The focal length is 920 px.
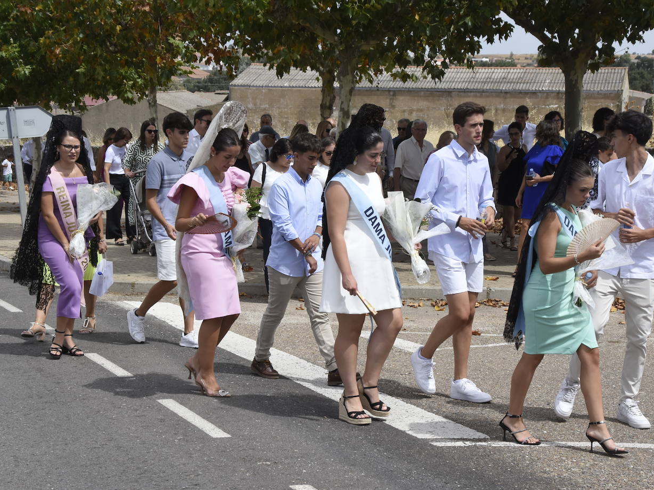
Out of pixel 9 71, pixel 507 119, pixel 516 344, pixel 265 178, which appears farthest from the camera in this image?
pixel 507 119

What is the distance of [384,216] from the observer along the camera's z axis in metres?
6.28

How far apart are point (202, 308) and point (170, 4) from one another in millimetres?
8422

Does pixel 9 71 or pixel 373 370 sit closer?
pixel 373 370

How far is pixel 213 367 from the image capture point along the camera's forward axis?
7025 mm

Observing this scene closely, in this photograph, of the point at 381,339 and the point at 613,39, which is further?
the point at 613,39

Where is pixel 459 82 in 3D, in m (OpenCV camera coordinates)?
(8.13, -10.04, 56.70)

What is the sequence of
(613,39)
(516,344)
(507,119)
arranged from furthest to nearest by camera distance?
(507,119)
(613,39)
(516,344)

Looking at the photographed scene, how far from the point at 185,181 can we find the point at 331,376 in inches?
75.2

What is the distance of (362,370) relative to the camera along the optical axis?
7.58 m

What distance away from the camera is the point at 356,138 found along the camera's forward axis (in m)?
6.09

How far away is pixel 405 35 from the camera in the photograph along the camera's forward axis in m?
14.2

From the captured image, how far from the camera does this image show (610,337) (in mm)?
9108

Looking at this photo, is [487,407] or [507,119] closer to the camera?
[487,407]

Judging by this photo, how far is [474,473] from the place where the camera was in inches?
204

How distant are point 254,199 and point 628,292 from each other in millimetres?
2758

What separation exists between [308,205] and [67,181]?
87.5 inches

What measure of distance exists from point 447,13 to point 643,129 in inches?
303

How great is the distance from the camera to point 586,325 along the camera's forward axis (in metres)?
5.53

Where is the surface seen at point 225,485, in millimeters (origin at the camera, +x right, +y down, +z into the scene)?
(-548, 1298, 4985)

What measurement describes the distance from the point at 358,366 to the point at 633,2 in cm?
875

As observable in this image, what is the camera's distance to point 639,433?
598 cm

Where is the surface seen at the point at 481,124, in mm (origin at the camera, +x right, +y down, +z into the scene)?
(1107, -869, 6617)
